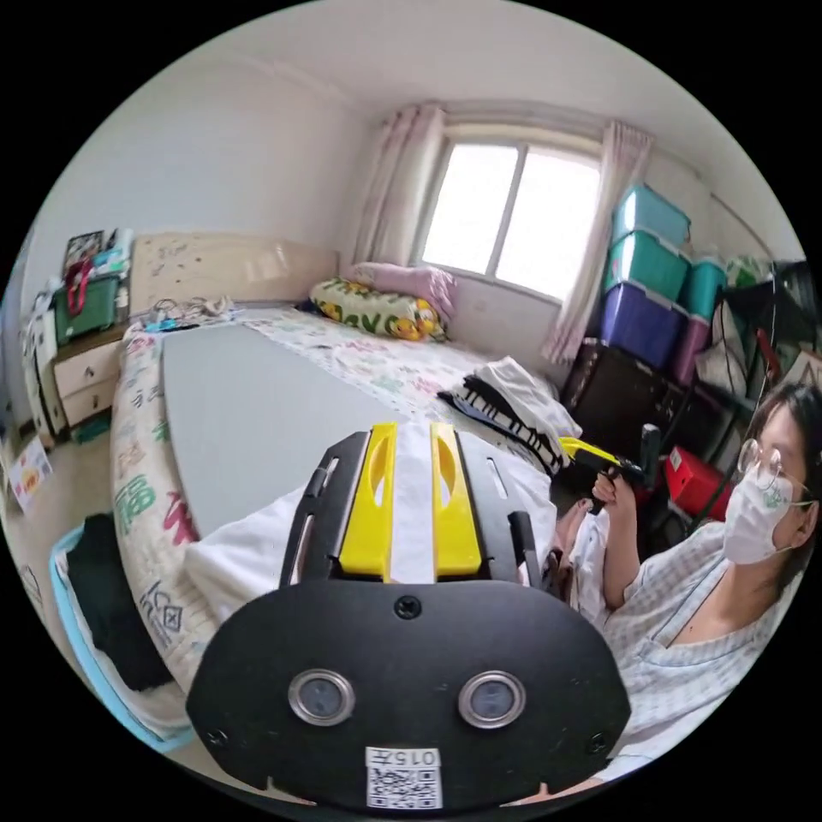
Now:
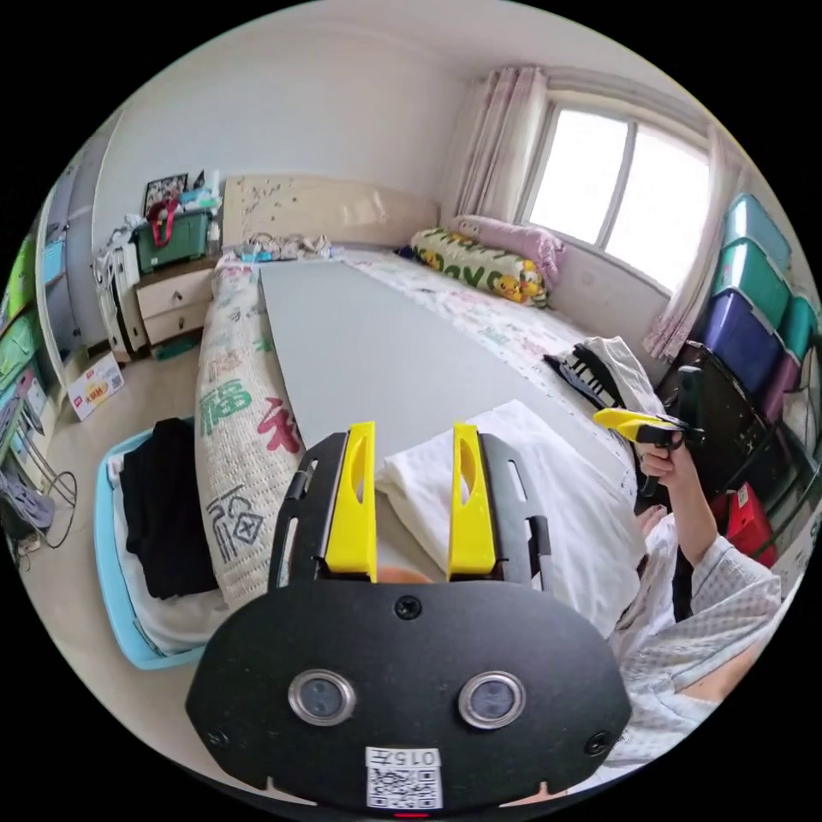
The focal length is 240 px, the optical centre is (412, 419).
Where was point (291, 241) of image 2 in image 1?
[194, 305]
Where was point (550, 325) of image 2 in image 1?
[447, 358]
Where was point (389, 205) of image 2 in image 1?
[291, 258]
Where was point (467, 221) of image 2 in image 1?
[363, 269]
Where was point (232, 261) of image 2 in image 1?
[138, 332]
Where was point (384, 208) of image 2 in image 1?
[287, 261]
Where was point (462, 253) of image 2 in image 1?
[359, 302]
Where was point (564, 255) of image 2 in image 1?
[456, 288]
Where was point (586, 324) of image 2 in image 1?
[485, 347]
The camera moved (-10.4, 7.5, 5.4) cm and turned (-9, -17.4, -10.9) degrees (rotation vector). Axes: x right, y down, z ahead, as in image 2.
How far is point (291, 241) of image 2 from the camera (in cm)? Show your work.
Same point in image 1: (194, 305)
Lens distortion: too large to triangulate
Estimated depth ≈ 173.1 cm
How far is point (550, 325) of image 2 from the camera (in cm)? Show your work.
Same point in image 1: (447, 358)
Lens distortion: too large to triangulate
Estimated depth ≈ 147.4 cm
